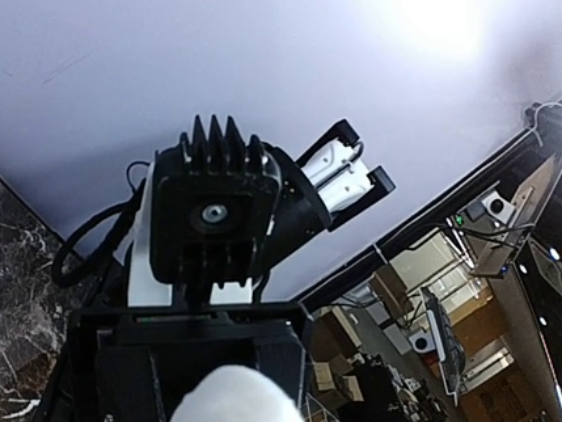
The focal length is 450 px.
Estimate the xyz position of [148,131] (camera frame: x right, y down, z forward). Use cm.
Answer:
(-19.4, -11.9, 63.9)

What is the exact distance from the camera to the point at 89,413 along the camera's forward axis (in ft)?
0.562

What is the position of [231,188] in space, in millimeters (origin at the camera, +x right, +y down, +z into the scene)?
(-14, -7, 130)

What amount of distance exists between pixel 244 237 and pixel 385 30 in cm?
56.8

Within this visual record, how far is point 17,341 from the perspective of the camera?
0.428m

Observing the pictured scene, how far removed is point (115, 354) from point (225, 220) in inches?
2.42

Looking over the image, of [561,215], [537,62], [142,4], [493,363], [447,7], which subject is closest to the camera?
[142,4]

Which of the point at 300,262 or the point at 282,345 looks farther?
the point at 300,262

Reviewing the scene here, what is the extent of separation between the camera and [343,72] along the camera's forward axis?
0.636 meters

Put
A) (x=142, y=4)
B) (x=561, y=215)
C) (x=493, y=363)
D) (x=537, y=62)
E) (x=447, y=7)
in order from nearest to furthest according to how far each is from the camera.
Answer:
1. (x=142, y=4)
2. (x=447, y=7)
3. (x=537, y=62)
4. (x=561, y=215)
5. (x=493, y=363)

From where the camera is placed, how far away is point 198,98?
629 mm

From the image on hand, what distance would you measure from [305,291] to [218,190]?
2.201ft

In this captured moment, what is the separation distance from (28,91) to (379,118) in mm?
537

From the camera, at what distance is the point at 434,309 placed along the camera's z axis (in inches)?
25.37

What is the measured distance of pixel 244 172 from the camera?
128 millimetres

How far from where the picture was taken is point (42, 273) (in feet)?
1.773

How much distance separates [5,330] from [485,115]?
0.751 meters

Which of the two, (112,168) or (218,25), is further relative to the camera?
(112,168)

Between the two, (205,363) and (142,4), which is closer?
(205,363)

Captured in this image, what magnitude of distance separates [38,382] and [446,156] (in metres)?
0.666

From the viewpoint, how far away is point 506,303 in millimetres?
5593

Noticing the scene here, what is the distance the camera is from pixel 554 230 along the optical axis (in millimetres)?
4564

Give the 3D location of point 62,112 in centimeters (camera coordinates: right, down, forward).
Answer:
(-32.6, -15.3, 61.1)
